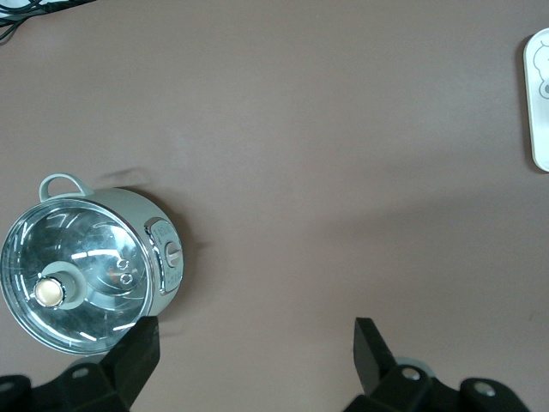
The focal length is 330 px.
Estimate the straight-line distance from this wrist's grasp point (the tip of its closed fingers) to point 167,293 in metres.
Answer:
0.411

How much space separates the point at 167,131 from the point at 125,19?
20.1 centimetres

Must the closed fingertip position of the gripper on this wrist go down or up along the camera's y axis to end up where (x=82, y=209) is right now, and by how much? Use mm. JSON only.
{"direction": "up", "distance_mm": 62}

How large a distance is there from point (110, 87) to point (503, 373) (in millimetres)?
867

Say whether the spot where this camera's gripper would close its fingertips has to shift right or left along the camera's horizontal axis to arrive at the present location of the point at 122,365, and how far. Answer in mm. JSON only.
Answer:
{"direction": "left", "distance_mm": 45}

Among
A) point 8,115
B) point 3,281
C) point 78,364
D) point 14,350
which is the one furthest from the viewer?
point 14,350

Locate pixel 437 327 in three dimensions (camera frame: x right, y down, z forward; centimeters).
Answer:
(28.6, 21.1, 59.1)

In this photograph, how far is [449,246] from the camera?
570 mm

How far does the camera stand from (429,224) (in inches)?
22.37

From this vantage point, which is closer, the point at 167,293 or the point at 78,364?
the point at 78,364

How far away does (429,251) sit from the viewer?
574 millimetres

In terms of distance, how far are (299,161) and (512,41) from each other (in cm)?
38.2

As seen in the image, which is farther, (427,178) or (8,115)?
(8,115)

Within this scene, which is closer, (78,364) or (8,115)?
(78,364)

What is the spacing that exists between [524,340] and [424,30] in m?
0.557

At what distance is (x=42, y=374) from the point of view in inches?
26.38

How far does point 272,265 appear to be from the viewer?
60.2cm

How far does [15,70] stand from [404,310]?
818 mm

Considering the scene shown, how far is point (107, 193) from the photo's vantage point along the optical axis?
530 millimetres

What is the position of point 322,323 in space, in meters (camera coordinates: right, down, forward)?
(0.082, 0.208, 0.609)

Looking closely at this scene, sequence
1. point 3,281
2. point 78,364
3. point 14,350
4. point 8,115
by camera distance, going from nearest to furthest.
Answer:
point 78,364 → point 3,281 → point 8,115 → point 14,350

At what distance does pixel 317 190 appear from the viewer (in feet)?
1.892

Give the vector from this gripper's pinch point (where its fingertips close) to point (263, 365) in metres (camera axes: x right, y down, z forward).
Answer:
(-0.015, 0.234, 0.466)

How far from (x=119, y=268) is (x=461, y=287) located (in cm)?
59.2

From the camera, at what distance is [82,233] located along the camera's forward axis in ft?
1.819

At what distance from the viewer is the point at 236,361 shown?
2.082 ft

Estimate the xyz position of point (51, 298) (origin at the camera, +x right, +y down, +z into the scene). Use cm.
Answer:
(-30.3, 11.9, 44.2)
